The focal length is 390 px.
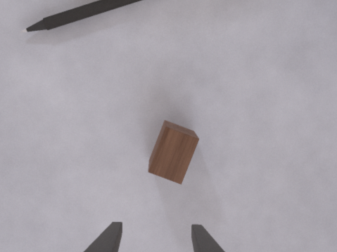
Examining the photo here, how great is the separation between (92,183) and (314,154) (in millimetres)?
164

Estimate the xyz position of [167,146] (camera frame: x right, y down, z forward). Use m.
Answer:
(-0.001, 0.013, 0.245)

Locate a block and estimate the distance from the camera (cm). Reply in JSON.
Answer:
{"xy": [172, 152], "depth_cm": 24.6}

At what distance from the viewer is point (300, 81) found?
278 millimetres

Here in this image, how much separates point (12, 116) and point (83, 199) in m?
0.08

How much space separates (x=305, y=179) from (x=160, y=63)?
0.445 ft

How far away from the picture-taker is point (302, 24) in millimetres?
273

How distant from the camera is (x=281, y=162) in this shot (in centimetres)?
28.6

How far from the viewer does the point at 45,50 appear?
0.883ft

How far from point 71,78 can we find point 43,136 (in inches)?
1.86

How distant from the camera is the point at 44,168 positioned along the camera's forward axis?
28.1 centimetres

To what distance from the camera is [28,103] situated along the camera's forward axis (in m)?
0.27

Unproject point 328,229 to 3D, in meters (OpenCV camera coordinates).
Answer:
(0.118, 0.077, 0.294)

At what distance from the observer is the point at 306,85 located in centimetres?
27.9

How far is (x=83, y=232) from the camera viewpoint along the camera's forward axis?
28.8 centimetres

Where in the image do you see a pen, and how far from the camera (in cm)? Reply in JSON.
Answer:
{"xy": [99, 6], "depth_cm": 25.8}
